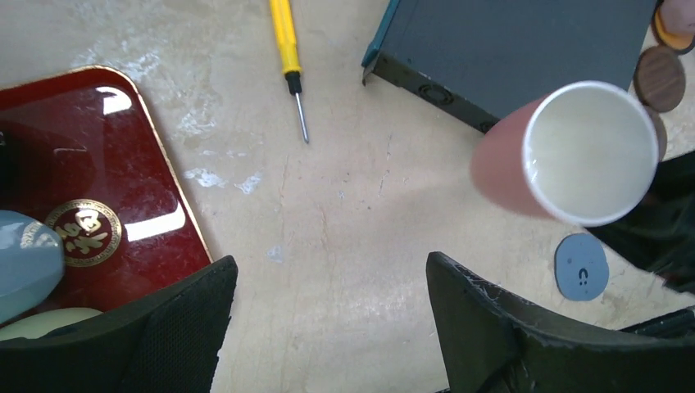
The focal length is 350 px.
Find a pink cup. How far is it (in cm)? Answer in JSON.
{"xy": [563, 164], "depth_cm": 26.0}
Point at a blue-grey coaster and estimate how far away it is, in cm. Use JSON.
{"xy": [580, 255], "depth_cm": 43.3}
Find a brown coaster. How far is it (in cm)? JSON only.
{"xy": [660, 75], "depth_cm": 47.2}
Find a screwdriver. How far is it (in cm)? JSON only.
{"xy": [292, 73], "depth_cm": 32.4}
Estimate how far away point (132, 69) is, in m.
0.301
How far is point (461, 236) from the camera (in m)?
0.389
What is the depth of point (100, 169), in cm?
29.1
